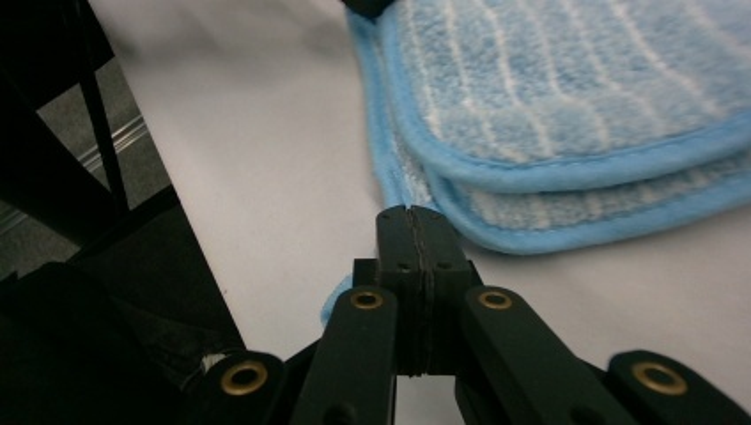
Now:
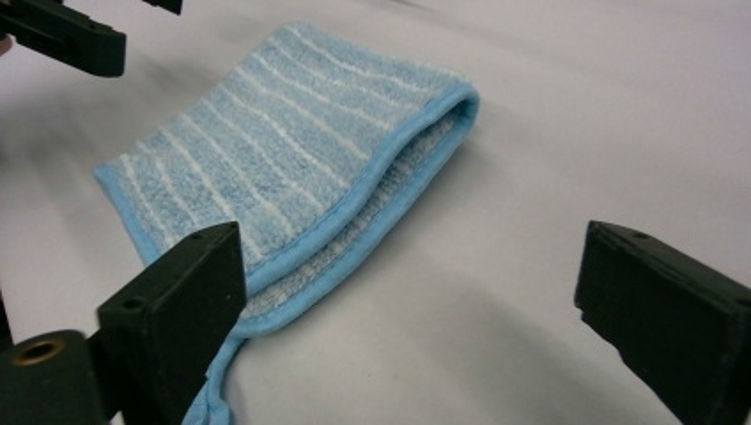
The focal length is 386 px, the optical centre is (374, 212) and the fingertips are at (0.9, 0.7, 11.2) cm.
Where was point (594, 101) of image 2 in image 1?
out of view
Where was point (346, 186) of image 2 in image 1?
[718, 115]
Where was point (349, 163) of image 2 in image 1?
[741, 85]
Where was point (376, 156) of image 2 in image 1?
out of view
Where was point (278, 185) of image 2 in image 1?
[590, 81]
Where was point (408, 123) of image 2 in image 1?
out of view
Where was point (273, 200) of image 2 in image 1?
[578, 96]
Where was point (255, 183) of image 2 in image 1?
[559, 67]
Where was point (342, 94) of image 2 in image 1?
out of view
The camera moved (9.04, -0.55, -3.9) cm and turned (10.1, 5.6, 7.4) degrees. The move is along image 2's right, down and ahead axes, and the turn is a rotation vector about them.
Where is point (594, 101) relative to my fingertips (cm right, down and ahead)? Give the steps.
Same point in image 1: out of view, so can't triangulate
Depth ≈ 18.2 cm
Right of the camera = (x − centre x) × depth / focal length = (594 − 374) × 18.2 / 386 = 10.4 cm
Down from the camera = (y − centre y) × depth / focal length = (101 − 212) × 18.2 / 386 = -5.2 cm
Offset = (right, down, depth) − fingertips = (10.4, -5.2, 18.2) − (0.9, 0.7, 11.2) = (9.5, -5.9, 7.0) cm
Would the fingertips close on that exact spot? no
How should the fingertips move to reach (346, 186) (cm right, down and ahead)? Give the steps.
Same point in image 1: (718, 115)
Lens distortion: small
With the camera's turn undone = (718, 115) rotated by (-10.1, -5.6, -7.4) degrees = (636, 153)
Shift in x = 636 − 346 = 290 px
Pixels from centre = 636 − 374 = 262 px
Depth = (focal length × move right − pixels from centre × move ahead) / shift = (386 × 9.04 − 262 × (-3.9)) / 290 = (3489.44 − (-1021.8)) / 290 = 4511.24 / 290 = 15.6 cm
Right of the camera = (x − centre x) × depth / focal length = (346 − 374) × 15.6 / 386 = -1.1 cm
Down from the camera = (y − centre y) × depth / focal length = (186 − 212) × 15.6 / 386 = -1.1 cm
Offset = (right, down, depth) − fingertips = (-1.1, -1.1, 15.6) − (0.9, 0.7, 11.2) = (-2.0, -1.8, 4.4) cm
Would the fingertips close on that exact spot? no
